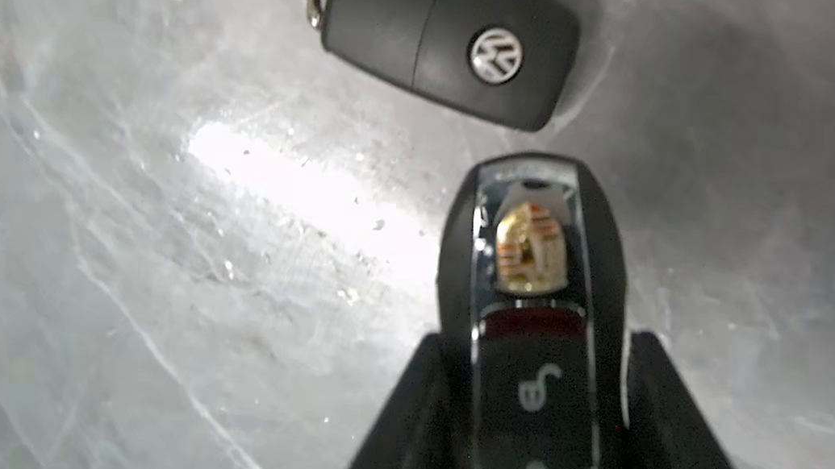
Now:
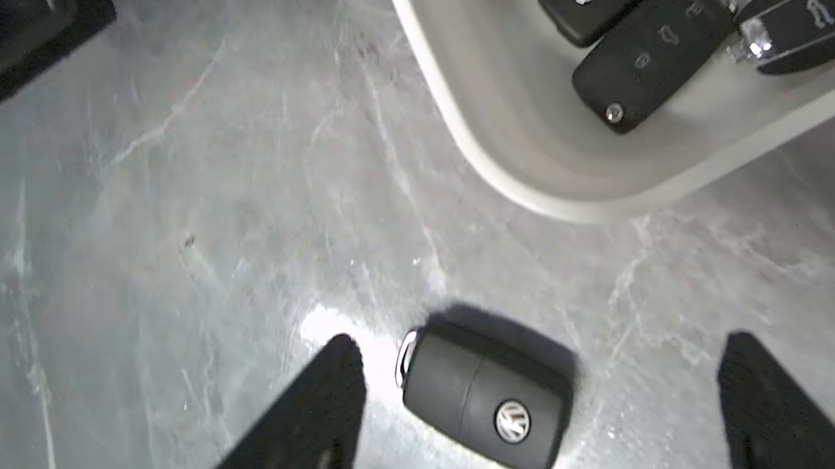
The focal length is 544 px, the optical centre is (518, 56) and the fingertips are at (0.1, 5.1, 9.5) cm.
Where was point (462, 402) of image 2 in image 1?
[417, 34]
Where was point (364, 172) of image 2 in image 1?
out of view
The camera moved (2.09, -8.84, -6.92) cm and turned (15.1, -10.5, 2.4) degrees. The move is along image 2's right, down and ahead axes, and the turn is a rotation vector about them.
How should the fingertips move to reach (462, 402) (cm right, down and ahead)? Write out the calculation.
Same point in image 1: (417, 34)
Lens distortion: small, but non-square pixels can throw off triangulation
Depth ≈ 20.0 cm
Right of the camera ≈ -2.1 cm
Down from the camera ≈ 11.9 cm
Offset = (right, down, depth) - fingertips = (-2.1, 11.9, 20.0) - (0.1, 5.1, 9.5) = (-2.2, 6.8, 10.5) cm
Would the fingertips close on that exact spot? no
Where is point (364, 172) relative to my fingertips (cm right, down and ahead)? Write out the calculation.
Same point in image 1: out of view, so can't triangulate
Depth ≈ 24.3 cm
Right of the camera ≈ -6.9 cm
Down from the camera ≈ 4.8 cm
Offset = (right, down, depth) - fingertips = (-6.9, 4.8, 24.3) - (0.1, 5.1, 9.5) = (-7.0, -0.3, 14.8) cm
Would the fingertips close on that exact spot? no
